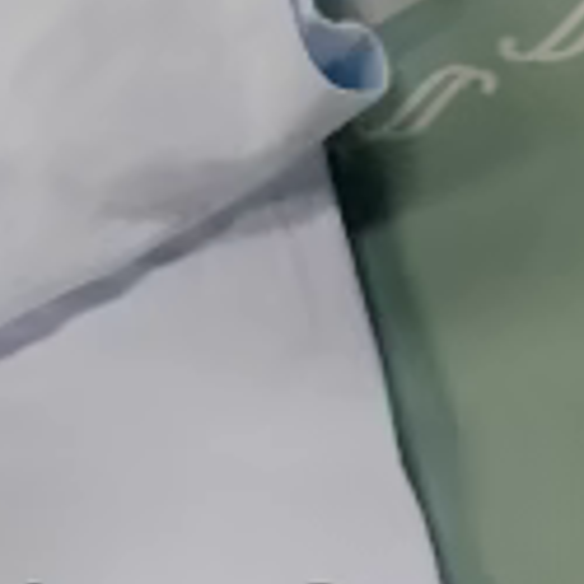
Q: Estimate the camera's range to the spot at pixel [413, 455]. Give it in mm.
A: 258
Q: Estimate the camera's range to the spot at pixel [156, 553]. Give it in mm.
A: 308
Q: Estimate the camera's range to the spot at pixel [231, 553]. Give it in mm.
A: 293
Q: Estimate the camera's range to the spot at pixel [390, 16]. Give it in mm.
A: 239
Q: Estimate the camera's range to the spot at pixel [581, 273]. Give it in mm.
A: 228
